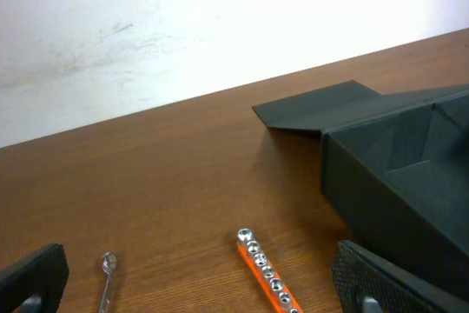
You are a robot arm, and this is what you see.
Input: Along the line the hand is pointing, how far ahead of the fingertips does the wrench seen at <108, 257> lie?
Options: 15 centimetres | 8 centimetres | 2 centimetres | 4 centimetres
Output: 15 centimetres
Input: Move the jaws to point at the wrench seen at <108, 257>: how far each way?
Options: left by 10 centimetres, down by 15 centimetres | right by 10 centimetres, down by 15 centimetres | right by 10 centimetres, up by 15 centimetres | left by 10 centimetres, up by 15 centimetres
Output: left by 10 centimetres, down by 15 centimetres
